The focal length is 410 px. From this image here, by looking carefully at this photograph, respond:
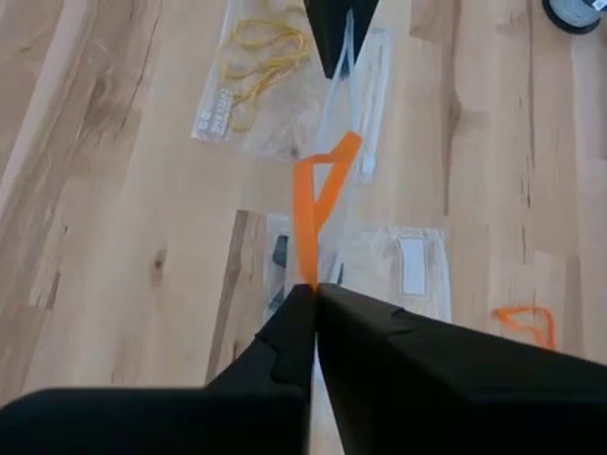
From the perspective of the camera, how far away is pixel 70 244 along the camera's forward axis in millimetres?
289

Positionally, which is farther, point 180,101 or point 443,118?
point 443,118

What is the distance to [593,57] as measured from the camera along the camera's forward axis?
446 mm

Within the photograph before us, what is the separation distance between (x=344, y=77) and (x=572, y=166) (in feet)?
1.056

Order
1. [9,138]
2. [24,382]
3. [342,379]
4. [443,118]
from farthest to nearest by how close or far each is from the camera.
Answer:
1. [443,118]
2. [9,138]
3. [24,382]
4. [342,379]

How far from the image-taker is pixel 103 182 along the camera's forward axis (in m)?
0.305

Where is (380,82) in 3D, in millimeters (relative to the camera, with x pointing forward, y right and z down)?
(380, 69, -132)

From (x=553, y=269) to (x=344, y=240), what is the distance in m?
0.190

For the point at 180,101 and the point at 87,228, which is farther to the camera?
the point at 180,101

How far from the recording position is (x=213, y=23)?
35.9 cm

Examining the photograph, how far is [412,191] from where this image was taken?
36.1 centimetres

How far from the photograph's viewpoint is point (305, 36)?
0.374m

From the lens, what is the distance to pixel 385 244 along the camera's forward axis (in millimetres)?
342

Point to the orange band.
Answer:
(307,272)

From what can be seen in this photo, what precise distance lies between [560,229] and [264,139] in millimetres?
277

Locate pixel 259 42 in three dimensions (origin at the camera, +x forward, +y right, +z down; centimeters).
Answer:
(36.4, -3.9, -16.6)

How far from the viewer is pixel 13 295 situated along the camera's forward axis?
27.3 centimetres

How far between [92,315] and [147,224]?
0.076 m
